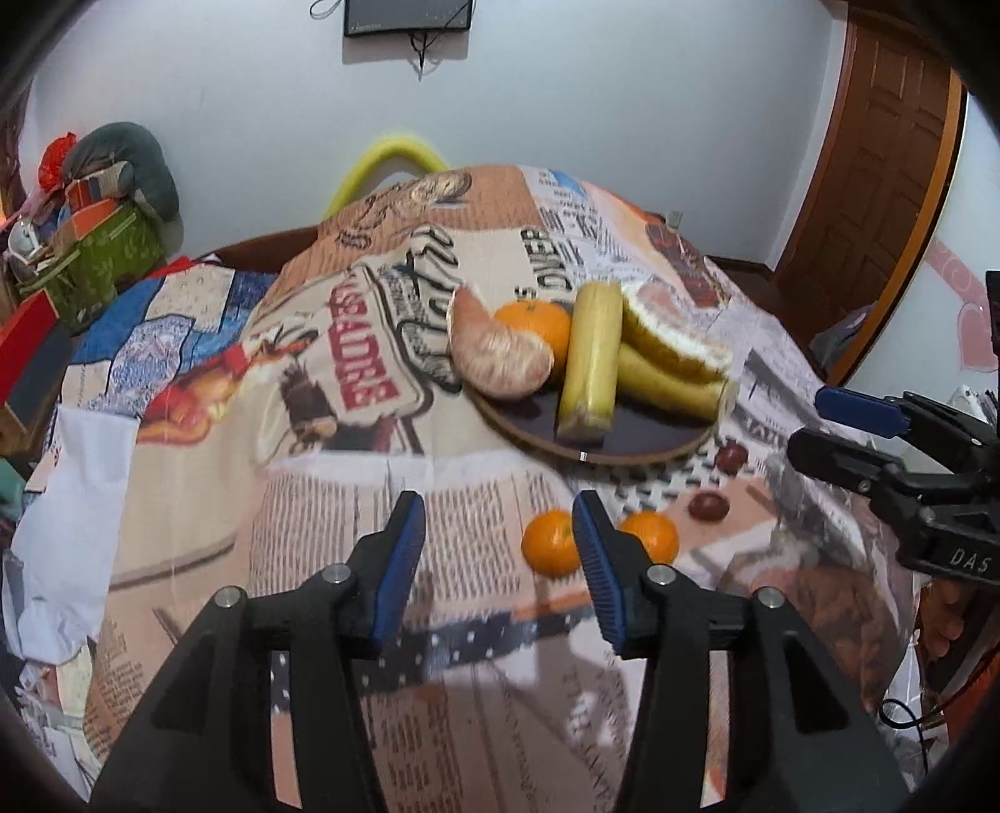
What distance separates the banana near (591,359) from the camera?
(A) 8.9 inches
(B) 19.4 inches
(A)
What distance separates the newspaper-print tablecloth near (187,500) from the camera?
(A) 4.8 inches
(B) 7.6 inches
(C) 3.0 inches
(B)
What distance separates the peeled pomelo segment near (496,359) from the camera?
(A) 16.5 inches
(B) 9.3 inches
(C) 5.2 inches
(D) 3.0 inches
(B)
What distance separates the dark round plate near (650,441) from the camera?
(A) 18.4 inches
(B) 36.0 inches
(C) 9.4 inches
(C)
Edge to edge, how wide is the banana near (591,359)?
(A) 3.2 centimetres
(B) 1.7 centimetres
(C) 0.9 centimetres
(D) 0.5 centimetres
(A)
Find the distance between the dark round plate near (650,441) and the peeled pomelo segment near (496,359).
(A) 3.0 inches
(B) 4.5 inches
(B)
